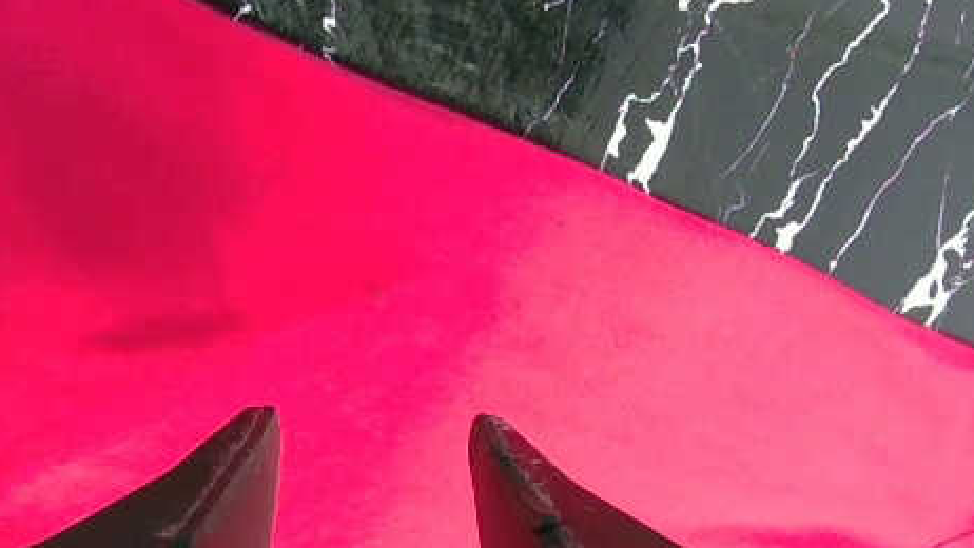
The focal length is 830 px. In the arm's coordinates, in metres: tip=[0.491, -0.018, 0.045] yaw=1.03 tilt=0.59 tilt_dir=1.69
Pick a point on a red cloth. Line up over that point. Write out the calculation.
Red cloth: at (342, 275)
Where the gripper would land: (317, 359)
Offset right in the image ≈ 0.005 m
Offset up in the image ≈ 0.018 m
Image right, in the arm's axes = (cos(yaw), sin(yaw)) = (cos(1.03), sin(1.03)) = (0.515, 0.857)
Image up, in the arm's axes = (-sin(yaw), cos(yaw)) = (-0.857, 0.515)
Move = offset right × image right + offset up × image up = 0.005 × (0.515, 0.857) + 0.018 × (-0.857, 0.515) = (-0.013, 0.014) m
Target = tip + move = (0.491, -0.018) + (-0.013, 0.014) = (0.478, -0.004) m
Length of the move = √((-0.013)² + 0.014²) = 0.019 m
Already lined up (within 0.02 m)? 0.019 < 0.02, so yes
